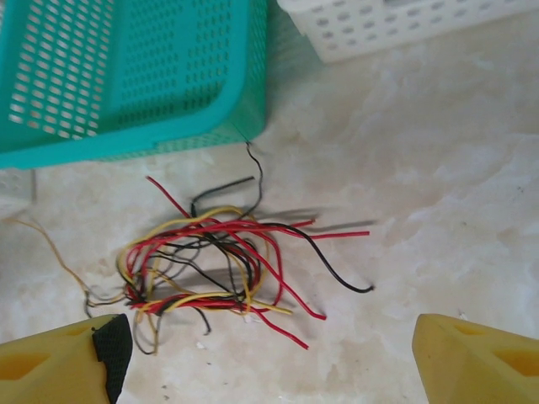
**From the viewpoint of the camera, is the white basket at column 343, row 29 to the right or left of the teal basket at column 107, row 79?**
right

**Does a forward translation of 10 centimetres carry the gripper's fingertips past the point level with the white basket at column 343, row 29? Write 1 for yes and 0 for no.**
0

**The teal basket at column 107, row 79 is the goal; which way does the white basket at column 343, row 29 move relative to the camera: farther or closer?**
farther

